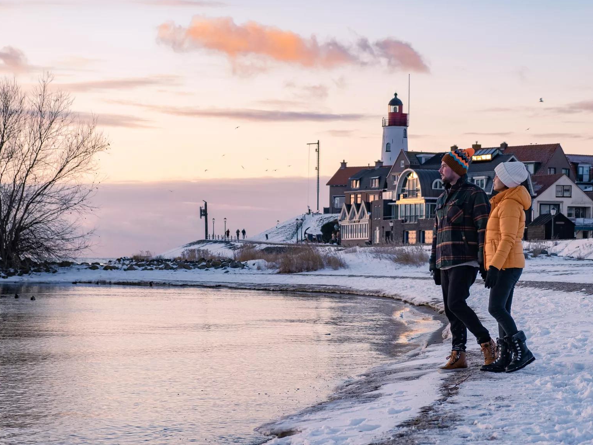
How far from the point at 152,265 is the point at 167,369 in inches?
1385

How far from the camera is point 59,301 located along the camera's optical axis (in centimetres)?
2362

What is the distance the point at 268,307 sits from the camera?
20586mm

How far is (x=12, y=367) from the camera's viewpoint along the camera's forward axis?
402 inches

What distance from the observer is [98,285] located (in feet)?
112

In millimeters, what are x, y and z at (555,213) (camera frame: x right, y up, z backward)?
(21797, 779, -64874)

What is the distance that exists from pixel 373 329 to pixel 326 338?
5.44 feet

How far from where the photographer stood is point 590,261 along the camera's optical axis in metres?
36.4

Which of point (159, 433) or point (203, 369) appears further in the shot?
point (203, 369)

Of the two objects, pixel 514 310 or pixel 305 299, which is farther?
pixel 305 299

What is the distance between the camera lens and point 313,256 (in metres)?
38.8

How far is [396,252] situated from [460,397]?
32.1m

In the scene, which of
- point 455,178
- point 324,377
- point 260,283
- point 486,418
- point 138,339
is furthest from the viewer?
point 260,283

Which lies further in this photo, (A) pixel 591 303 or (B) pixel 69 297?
(B) pixel 69 297

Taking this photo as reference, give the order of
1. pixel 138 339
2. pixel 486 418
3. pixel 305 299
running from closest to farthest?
pixel 486 418, pixel 138 339, pixel 305 299

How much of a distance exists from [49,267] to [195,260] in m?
11.2

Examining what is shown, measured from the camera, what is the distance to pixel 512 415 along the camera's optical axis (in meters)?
5.67

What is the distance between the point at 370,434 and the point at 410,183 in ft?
245

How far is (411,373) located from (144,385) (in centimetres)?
298

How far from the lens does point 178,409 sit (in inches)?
293

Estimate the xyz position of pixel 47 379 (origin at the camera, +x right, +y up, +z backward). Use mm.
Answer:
(-2933, -1845, -9335)

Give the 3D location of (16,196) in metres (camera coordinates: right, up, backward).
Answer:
(-13.80, 1.26, -39.07)

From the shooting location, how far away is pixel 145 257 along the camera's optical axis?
59.9m
